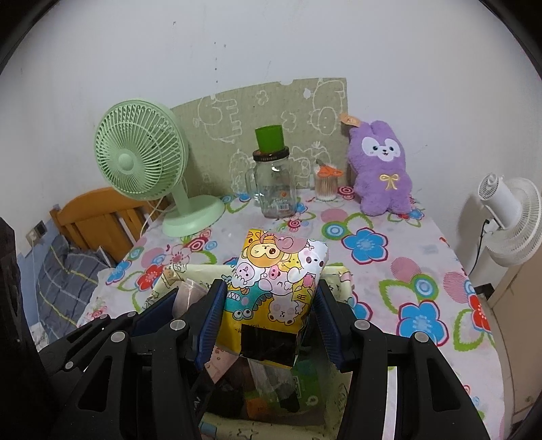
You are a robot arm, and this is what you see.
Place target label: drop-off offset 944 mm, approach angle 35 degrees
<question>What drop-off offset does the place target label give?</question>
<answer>944 mm</answer>
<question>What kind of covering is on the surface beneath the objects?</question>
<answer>It is a light cloth with a colourful pattern of flowers, dots and leaves.</answer>
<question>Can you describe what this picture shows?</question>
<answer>A black robotic gripper holds a colourful cartoon-printed packet above an open box, with a green fan, a glass jar with a green lid and a purple plush toy behind it against a pale wall.</answer>
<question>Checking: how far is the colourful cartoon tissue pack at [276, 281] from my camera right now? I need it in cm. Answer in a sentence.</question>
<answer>The camera sees the colourful cartoon tissue pack at [276, 281] at a depth of 10.9 cm.</answer>
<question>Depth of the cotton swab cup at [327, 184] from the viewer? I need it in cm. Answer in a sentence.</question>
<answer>The distance between the lens and the cotton swab cup at [327, 184] is 44.4 cm.</answer>
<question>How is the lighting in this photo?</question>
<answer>The scene is evenly lit and bright enough to see the objects clearly, though the black gripper in front is dark.</answer>
